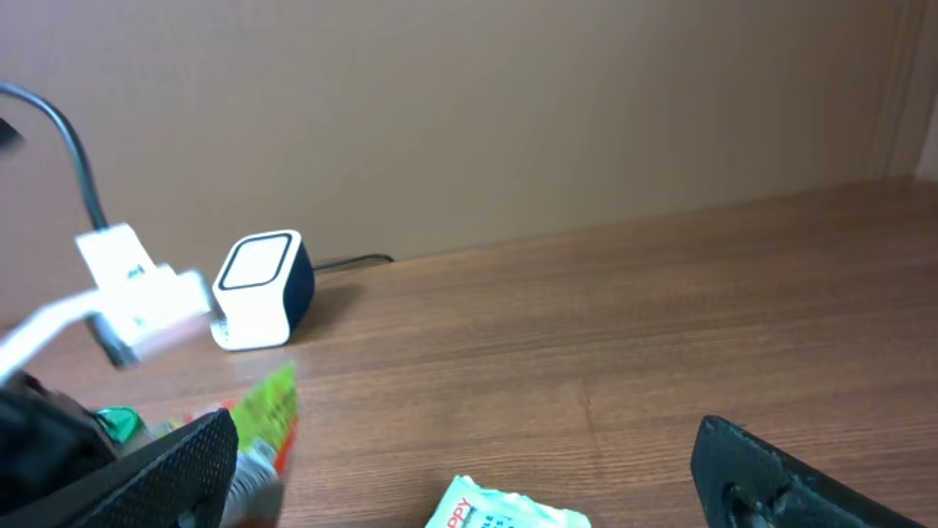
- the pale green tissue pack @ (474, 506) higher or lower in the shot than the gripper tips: lower
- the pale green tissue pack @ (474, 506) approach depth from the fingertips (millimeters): 105
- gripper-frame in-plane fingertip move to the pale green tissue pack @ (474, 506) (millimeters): right by 4, then down by 154
